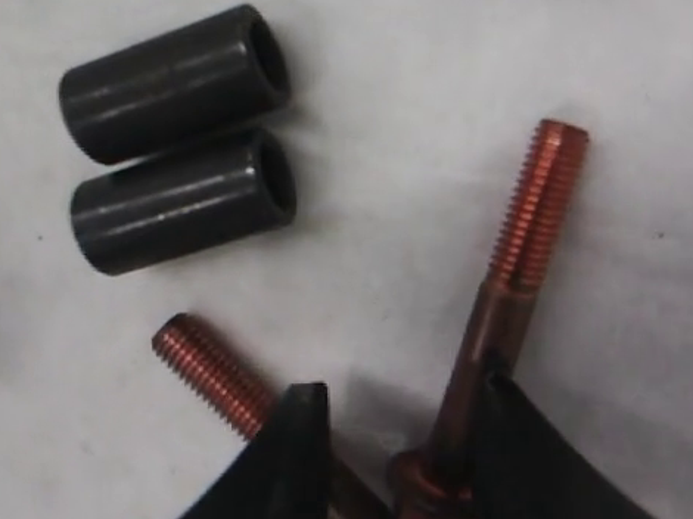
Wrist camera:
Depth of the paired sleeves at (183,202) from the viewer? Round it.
approximately 12 centimeters
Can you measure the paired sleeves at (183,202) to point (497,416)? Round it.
approximately 6 centimeters
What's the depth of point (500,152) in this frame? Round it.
approximately 12 centimeters
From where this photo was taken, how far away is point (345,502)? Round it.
approximately 13 centimeters
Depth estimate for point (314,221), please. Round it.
approximately 13 centimeters
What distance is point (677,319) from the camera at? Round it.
approximately 12 centimeters
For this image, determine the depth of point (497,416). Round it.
approximately 10 centimeters
